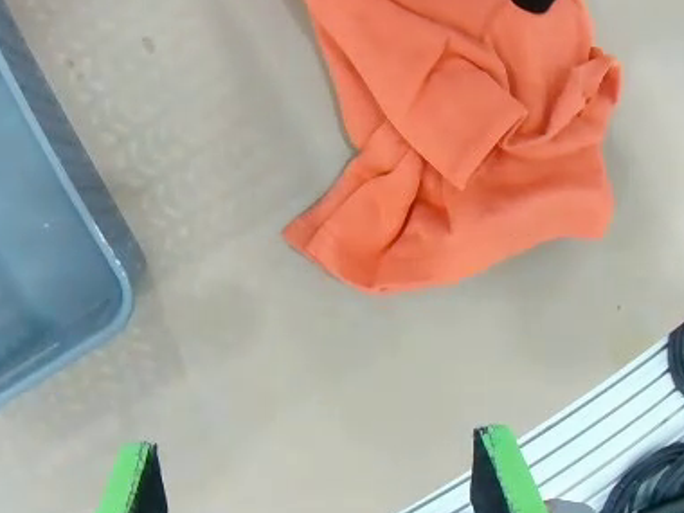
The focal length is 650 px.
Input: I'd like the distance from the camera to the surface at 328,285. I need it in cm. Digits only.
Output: 47.1
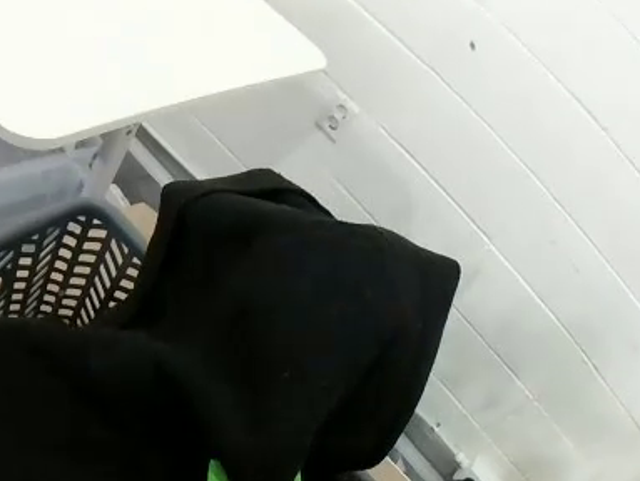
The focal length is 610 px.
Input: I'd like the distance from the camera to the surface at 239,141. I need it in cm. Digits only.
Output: 173.4
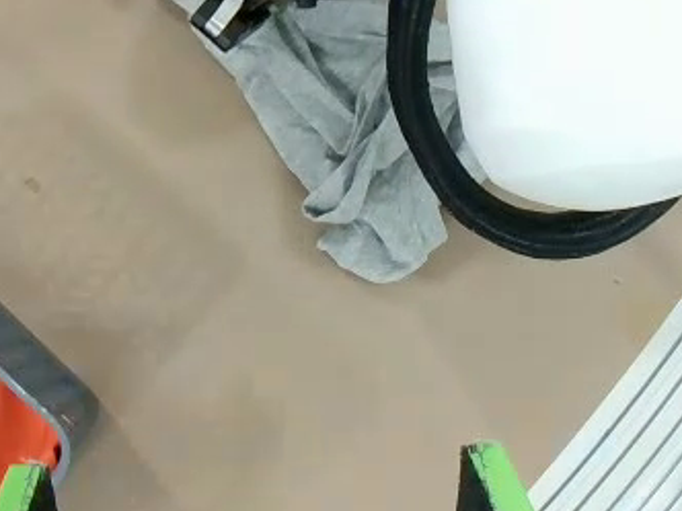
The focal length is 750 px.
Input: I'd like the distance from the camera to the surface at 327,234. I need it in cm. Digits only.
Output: 49.0
